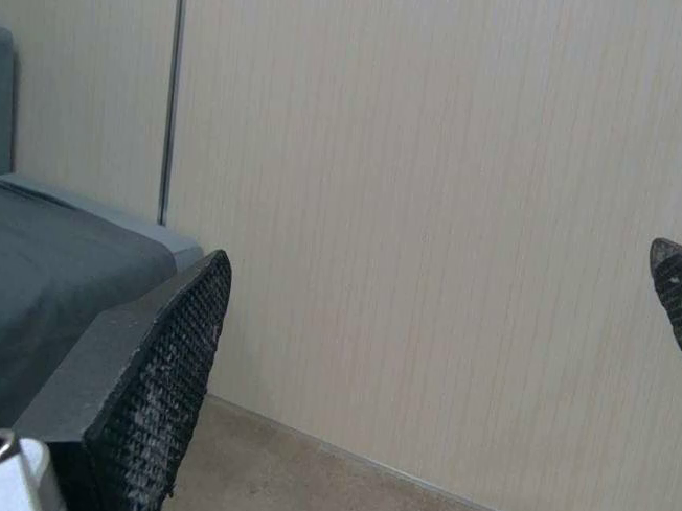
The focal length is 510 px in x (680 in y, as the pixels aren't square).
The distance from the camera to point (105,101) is 1272 mm.
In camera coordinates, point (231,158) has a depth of 1176 mm.
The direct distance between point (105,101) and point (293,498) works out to 821 mm.
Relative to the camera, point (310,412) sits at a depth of 1185 mm.
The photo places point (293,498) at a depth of 1006 mm.
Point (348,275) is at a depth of 1110 mm.
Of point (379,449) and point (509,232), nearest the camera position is point (509,232).
